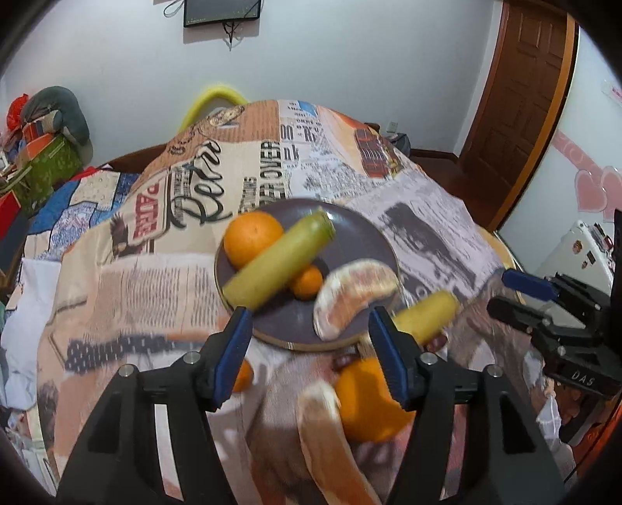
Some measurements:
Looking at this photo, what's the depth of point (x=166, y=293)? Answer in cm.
roughly 20.6 cm

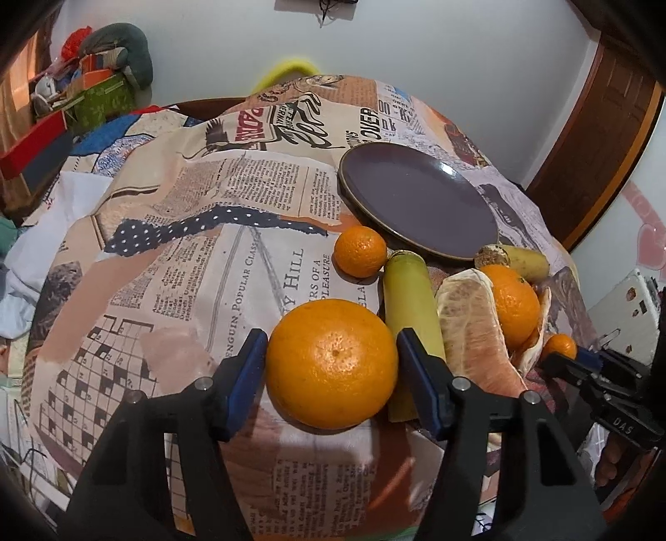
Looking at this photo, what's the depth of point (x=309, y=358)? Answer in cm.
roughly 9.6 cm

